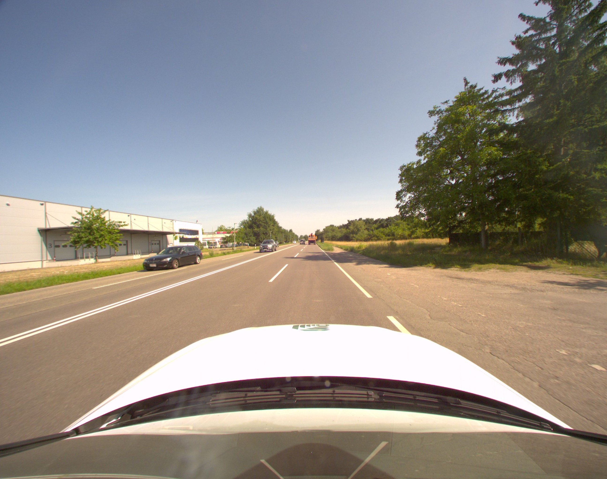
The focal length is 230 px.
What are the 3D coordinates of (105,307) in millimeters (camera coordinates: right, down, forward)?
(-4743, 1612, 5320)

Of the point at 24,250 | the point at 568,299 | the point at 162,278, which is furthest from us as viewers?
the point at 24,250

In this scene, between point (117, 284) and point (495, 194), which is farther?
point (495, 194)

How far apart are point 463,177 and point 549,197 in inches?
159

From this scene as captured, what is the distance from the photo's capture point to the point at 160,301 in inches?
228

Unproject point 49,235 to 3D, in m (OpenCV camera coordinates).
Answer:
(-37.39, -0.35, 32.91)

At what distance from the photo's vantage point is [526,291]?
672 cm

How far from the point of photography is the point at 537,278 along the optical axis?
811 centimetres

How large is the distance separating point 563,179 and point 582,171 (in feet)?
4.22

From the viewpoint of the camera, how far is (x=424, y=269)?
1163 centimetres

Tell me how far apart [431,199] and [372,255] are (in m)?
6.03

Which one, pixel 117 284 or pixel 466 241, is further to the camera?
pixel 466 241

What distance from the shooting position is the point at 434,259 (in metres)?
13.3

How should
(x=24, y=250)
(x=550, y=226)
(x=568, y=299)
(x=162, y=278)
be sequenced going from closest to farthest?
(x=568, y=299) < (x=162, y=278) < (x=550, y=226) < (x=24, y=250)

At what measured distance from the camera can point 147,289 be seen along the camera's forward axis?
7.60m

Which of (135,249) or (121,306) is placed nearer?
(121,306)

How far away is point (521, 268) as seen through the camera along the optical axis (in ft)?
32.2

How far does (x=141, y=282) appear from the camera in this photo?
30.4ft

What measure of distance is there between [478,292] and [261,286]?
6.63 meters

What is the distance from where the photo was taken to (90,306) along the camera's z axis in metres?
5.60

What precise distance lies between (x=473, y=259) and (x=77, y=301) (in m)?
17.1

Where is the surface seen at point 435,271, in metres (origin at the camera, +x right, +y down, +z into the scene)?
(6.05, 1.57, 10.72)

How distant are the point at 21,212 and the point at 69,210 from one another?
6.04m
